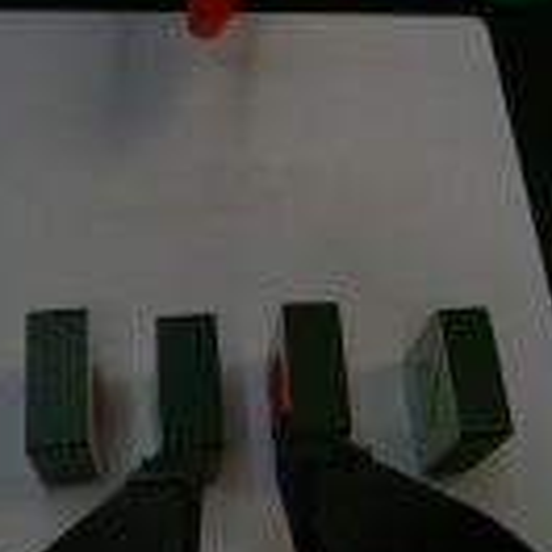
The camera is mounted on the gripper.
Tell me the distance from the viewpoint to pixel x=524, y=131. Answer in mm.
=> 307 millimetres.
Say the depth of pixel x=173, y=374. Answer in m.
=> 0.203 metres.
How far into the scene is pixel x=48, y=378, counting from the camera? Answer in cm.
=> 19.5 centimetres.
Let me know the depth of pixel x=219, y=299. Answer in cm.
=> 25.1 centimetres.
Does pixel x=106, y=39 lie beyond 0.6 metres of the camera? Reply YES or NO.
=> NO.
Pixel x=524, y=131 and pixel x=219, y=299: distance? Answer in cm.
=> 15.6 centimetres.
